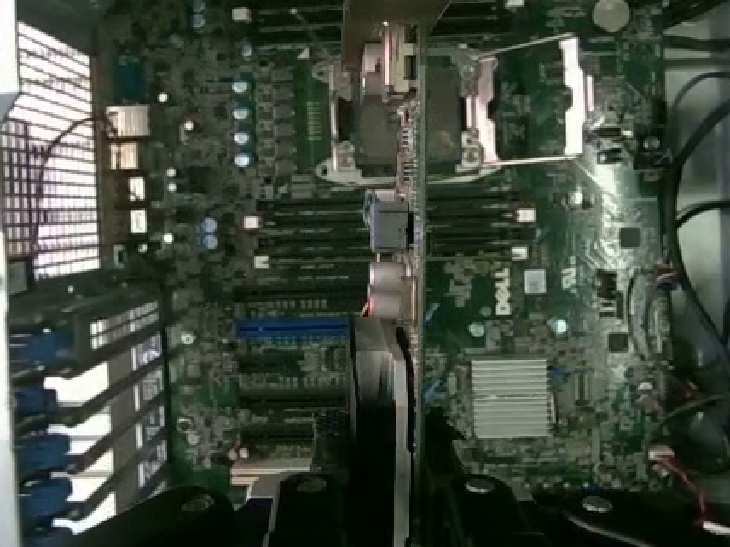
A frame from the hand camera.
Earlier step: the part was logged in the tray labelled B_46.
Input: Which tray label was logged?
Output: The tray label was B_46.
Input: Is the camera more than 0.64m away from the motherboard at (560,307)?
Output: No
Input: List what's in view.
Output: Motherboard, memory slots, blue slot, heatsink, cables, black gripper, circuit board
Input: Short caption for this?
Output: Gripper above a Dell motherboard
Input: In this picture, how far from the camera is the surface at (212,472)?
Output: 0.397m
Input: Guess how far the surface at (403,496) is from the lens.
Output: 0.132m
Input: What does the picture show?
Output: A robot gripper holds a circuit board edge-on above a green Dell motherboard inside a computer case.
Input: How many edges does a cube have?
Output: A cube has 12 edges.
